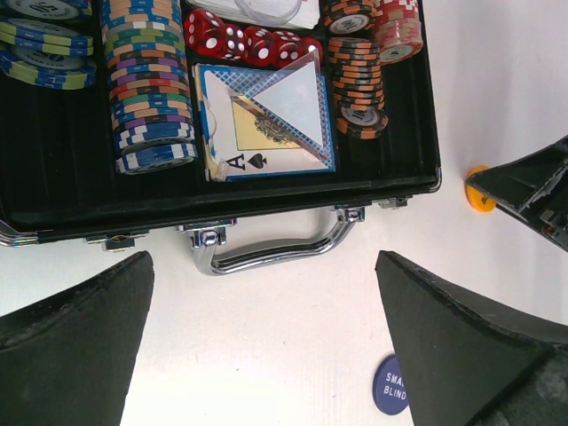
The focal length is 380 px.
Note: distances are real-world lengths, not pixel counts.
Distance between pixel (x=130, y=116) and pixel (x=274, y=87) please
90 millimetres
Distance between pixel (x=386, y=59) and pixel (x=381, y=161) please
78 millimetres
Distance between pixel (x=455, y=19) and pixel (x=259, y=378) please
384 millimetres
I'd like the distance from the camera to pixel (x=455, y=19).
389 millimetres
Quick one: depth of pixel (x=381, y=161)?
300 millimetres
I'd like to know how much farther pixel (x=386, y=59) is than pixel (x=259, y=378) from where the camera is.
42 millimetres
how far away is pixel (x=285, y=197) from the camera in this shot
226 millimetres
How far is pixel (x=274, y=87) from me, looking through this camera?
227 millimetres
